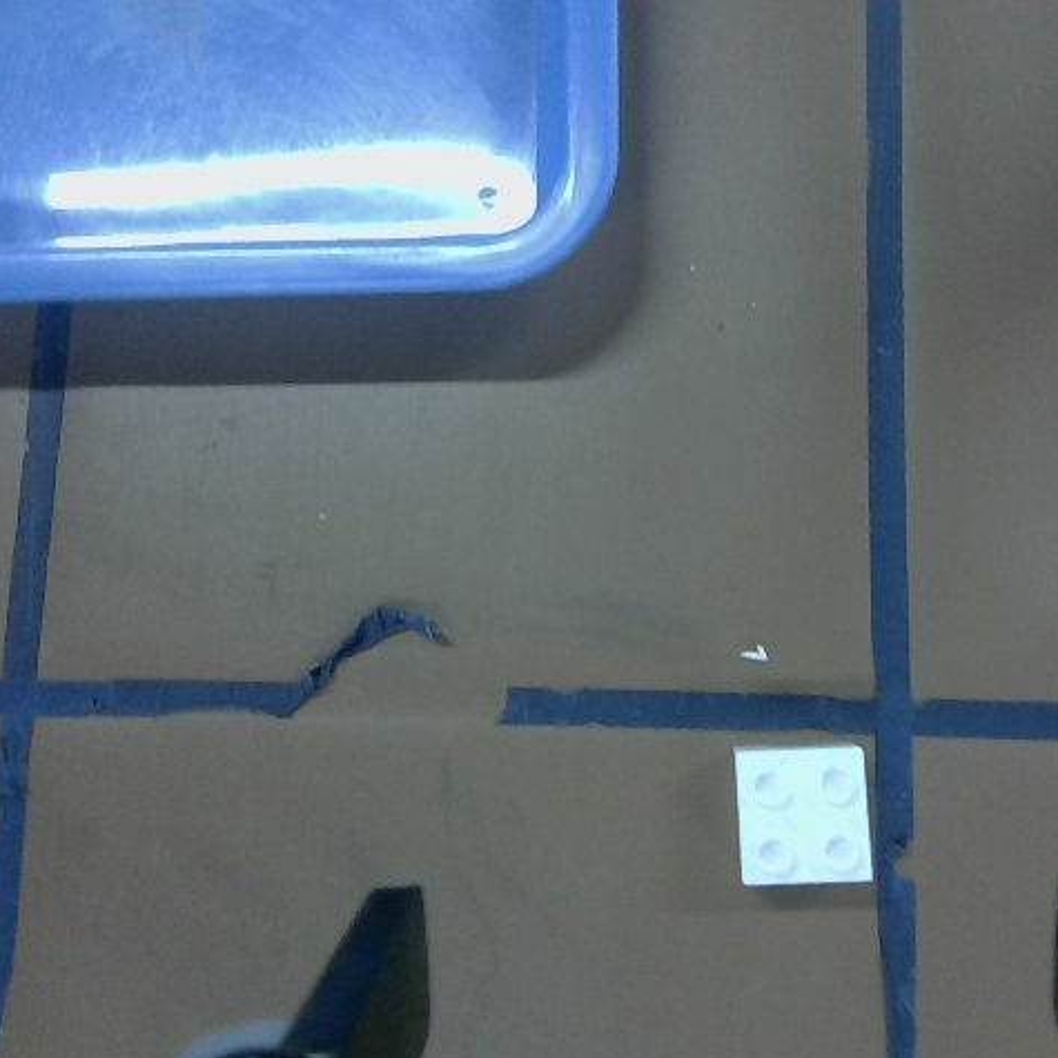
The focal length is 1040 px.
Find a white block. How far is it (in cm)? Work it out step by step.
Location: (800, 796)
Endpoints: (800, 746), (806, 882)
Span in pixels = √((806 − 800)² + (882 − 746)²) = 136 px
Real span ≈ 3.2 cm
Depth = focal length × real span ÷ span in pixels = 1040 × 3.2 ÷ 136 = 24.5 cm
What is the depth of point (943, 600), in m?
0.28
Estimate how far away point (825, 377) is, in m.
0.29
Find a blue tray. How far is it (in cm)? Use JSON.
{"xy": [143, 145], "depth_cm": 30.4}
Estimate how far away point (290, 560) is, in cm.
28.5
